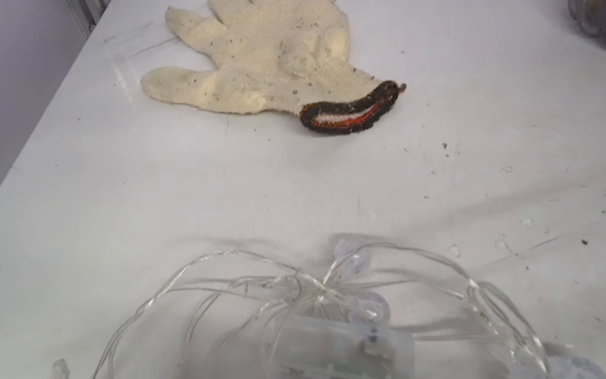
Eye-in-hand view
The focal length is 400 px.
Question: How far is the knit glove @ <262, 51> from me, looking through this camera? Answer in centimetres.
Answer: Approx. 30.4 centimetres.

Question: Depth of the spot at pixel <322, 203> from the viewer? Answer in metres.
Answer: Approx. 0.225 metres.

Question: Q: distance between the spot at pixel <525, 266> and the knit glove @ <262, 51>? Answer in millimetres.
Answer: Approx. 205 millimetres.

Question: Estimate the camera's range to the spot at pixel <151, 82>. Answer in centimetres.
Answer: Approx. 30.0 centimetres.

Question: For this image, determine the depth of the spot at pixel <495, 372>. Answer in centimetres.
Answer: Approx. 17.0 centimetres.

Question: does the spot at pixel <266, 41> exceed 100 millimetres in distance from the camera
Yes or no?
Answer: Yes.

